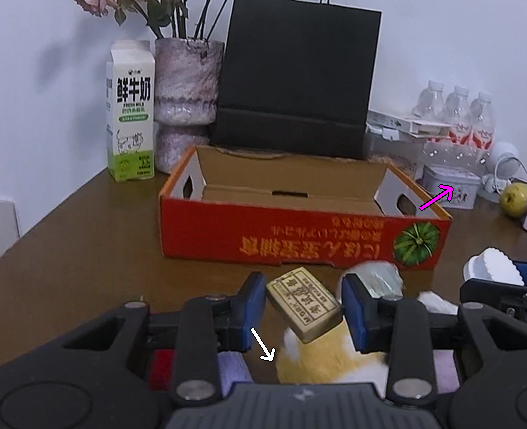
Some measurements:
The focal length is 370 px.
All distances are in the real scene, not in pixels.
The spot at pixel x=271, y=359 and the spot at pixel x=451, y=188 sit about 502 millimetres from each other.
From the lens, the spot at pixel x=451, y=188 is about 613 millimetres away.
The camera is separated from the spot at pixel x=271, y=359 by 277 millimetres.
